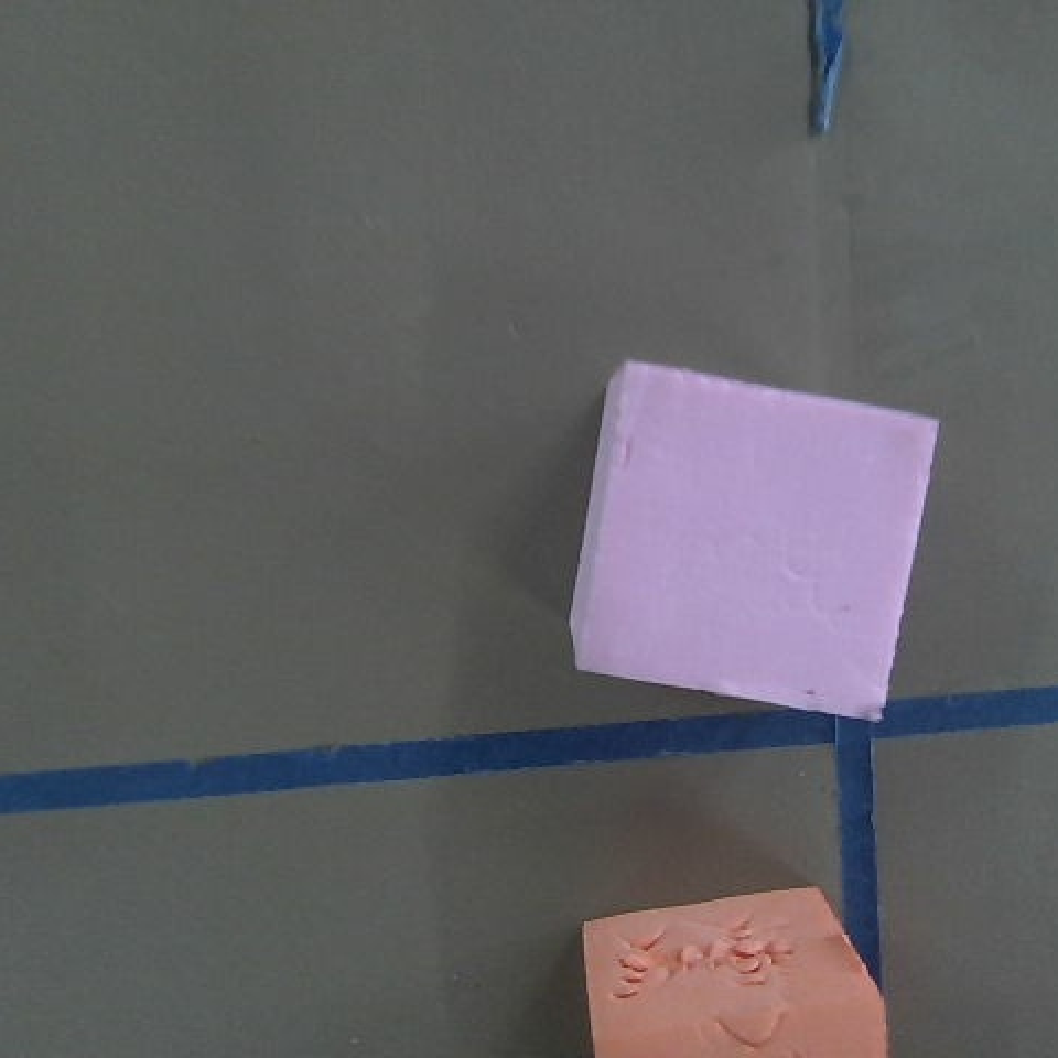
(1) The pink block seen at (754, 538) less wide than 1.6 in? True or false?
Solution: false
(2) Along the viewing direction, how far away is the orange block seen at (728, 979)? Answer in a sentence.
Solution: In camera coordinates, the orange block seen at (728, 979) has a depth of 8.6 in.
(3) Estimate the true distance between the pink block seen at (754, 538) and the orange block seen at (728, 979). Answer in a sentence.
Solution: The 3D distance between the pink block seen at (754, 538) and the orange block seen at (728, 979) comes to 3.8 in.
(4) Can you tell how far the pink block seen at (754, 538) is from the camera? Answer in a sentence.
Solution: Measured from the camera, the pink block seen at (754, 538) is 7.7 in away.
